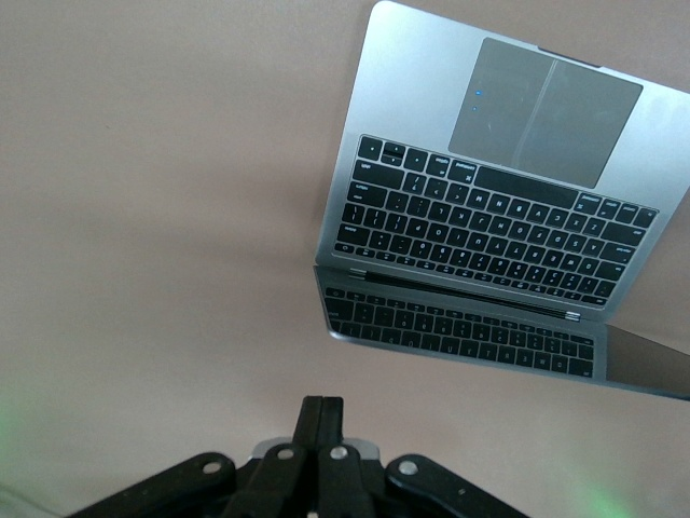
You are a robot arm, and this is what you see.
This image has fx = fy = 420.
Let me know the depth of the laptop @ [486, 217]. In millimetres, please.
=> Around 358 mm.
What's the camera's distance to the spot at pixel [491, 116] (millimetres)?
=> Somewhere near 323 mm.
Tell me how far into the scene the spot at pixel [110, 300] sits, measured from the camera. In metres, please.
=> It's roughly 0.378 m from the lens.
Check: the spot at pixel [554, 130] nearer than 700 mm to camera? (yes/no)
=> Yes.
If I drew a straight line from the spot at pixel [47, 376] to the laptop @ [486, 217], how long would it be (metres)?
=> It comes to 0.444 m.
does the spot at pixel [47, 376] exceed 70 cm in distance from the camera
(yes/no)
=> No.
